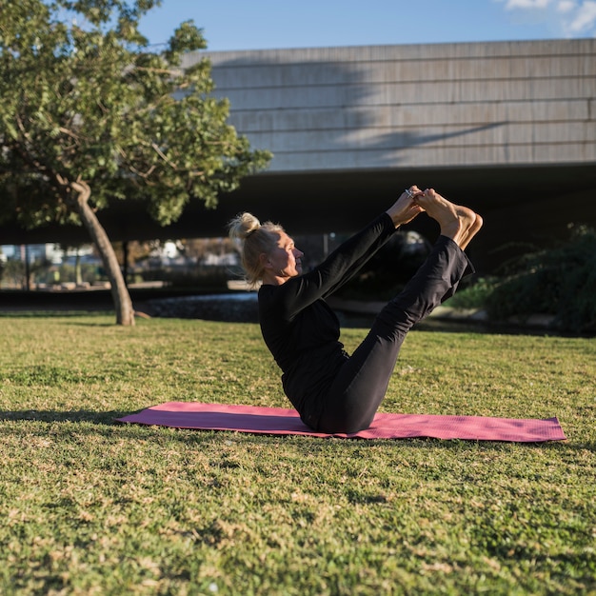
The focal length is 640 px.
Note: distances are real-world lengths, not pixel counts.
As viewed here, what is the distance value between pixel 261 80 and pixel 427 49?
4.60 metres

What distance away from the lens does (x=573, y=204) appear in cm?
2433

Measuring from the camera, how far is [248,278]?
13.0ft

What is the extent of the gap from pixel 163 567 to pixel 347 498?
938 millimetres

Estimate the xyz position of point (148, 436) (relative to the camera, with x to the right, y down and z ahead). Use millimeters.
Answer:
(-924, 854, 3922)

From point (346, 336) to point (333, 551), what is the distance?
8445 mm

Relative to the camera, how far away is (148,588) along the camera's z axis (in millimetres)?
1980

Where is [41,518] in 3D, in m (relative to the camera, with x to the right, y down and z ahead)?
(-1.04, 0.90, 2.58)

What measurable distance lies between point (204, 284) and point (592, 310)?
37.6 meters

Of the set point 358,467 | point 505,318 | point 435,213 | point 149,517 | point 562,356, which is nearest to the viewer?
point 149,517

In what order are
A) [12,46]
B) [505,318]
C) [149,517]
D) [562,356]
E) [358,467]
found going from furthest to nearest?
[505,318], [12,46], [562,356], [358,467], [149,517]

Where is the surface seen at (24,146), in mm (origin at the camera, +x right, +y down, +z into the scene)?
(-5327, -2955, 12383)

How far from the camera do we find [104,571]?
210 cm

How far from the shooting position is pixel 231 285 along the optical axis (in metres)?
49.4

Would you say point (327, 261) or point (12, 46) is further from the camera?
point (12, 46)

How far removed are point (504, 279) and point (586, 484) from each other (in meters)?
14.7

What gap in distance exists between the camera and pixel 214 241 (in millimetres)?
67250

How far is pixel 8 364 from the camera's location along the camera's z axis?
7.07 m

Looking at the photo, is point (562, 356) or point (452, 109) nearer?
point (562, 356)

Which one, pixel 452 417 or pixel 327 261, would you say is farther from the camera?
pixel 452 417

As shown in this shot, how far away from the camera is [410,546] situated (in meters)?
2.27

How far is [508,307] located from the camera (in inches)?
624

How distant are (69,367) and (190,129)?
272 inches
